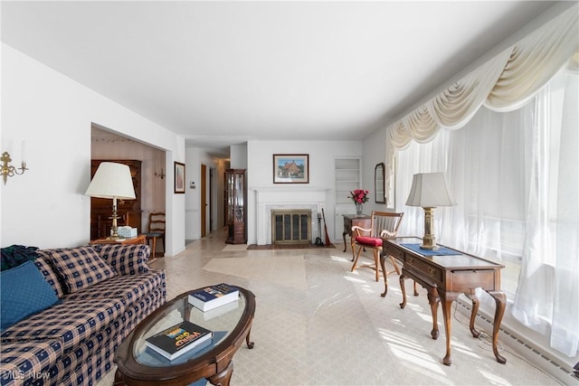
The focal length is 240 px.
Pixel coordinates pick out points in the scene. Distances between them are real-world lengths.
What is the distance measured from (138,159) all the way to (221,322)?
483 cm

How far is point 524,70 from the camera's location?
165 centimetres

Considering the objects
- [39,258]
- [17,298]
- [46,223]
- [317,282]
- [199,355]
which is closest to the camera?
[199,355]

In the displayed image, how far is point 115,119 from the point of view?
10.8 ft

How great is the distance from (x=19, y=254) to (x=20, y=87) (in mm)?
1461

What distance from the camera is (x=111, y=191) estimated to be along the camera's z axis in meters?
2.68

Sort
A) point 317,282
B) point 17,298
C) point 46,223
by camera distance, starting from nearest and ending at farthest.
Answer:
point 17,298 < point 46,223 < point 317,282

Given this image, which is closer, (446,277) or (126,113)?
(446,277)

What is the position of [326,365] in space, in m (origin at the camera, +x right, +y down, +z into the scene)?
(0.26, 1.24, 1.72)

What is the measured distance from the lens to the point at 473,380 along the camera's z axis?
5.16ft

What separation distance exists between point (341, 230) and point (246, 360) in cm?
453

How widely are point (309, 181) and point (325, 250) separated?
5.74 ft

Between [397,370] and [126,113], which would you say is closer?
[397,370]

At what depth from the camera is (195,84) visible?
9.02 ft

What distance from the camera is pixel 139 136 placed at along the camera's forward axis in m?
3.83

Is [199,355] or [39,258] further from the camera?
[39,258]

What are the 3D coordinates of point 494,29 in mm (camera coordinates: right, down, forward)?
(1571, -1255, 1841)

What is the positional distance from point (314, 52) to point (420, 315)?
272 cm

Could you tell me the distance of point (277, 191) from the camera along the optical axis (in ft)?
18.9

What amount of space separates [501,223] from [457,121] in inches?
39.4

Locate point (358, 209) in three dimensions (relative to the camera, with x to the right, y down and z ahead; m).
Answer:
(1.39, 0.33, 4.82)

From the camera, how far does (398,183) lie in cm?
394

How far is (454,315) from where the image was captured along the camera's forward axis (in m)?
2.41
